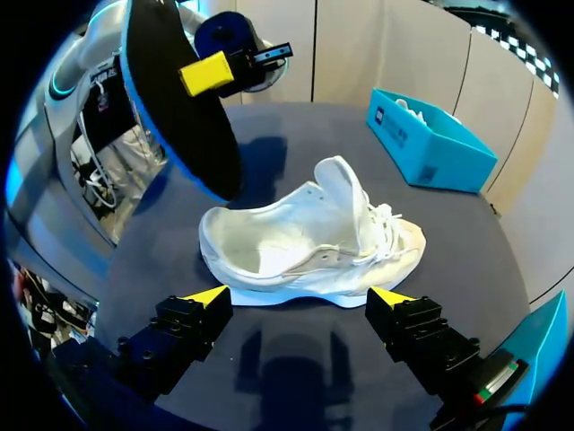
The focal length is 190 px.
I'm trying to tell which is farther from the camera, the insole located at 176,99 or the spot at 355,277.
spot at 355,277

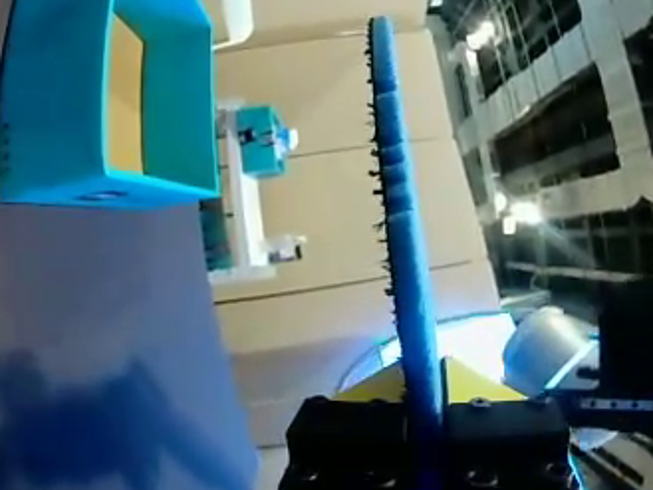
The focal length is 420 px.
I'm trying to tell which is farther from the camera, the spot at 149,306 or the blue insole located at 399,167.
spot at 149,306

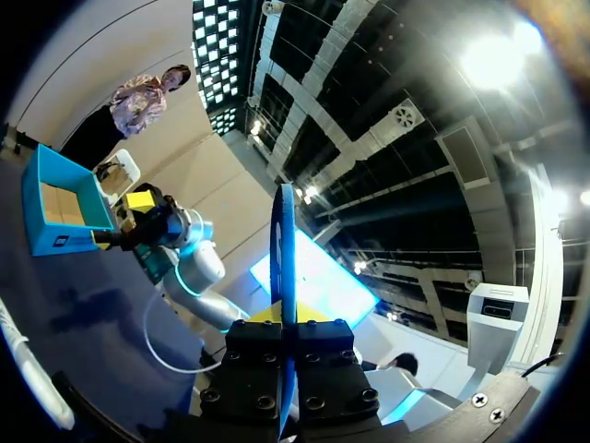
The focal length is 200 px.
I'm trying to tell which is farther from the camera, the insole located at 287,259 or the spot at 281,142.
spot at 281,142

